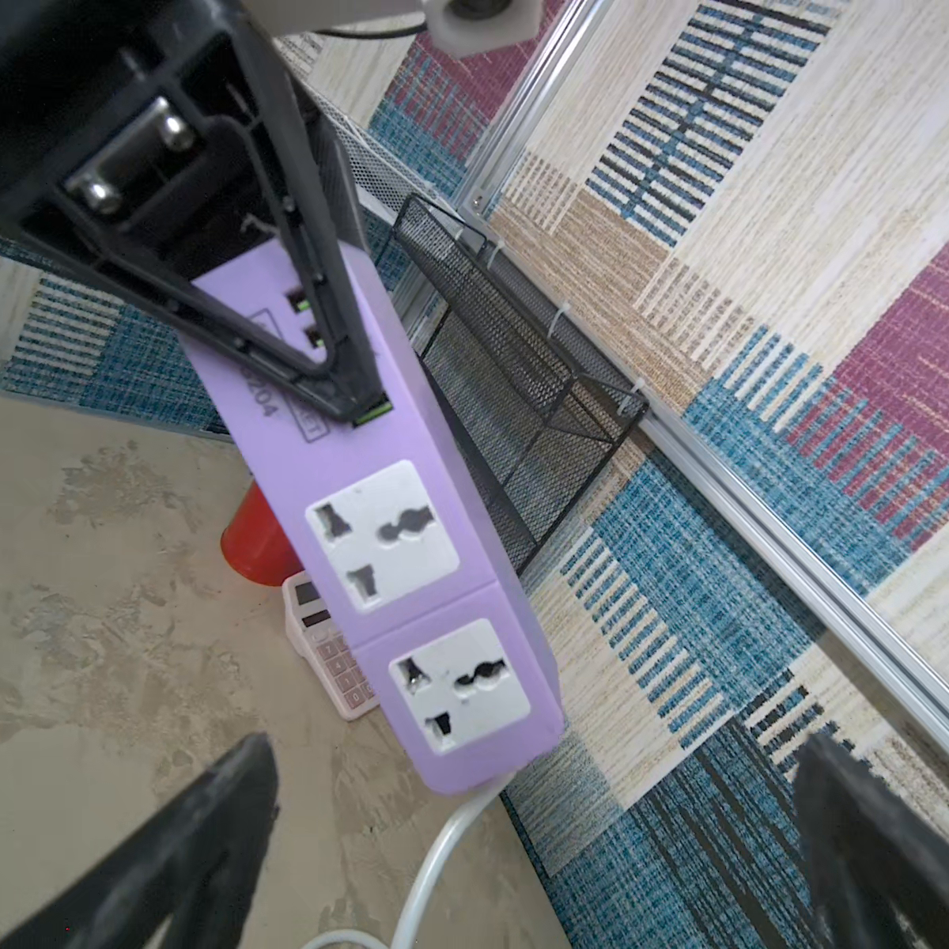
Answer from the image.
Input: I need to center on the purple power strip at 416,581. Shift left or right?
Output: Left.
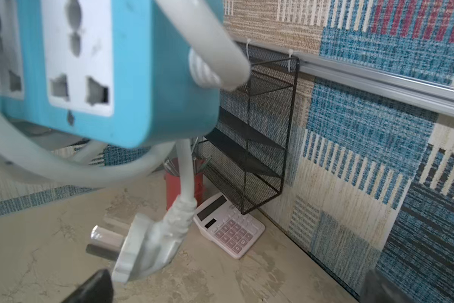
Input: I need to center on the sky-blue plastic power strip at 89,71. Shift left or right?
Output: Left.
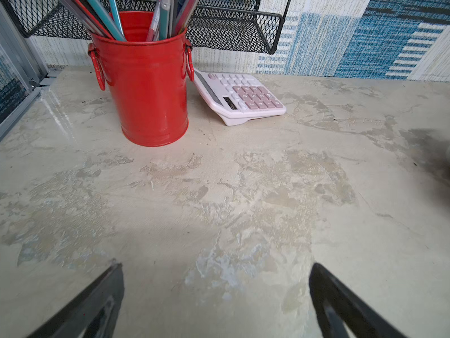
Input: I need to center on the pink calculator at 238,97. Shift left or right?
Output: Right.
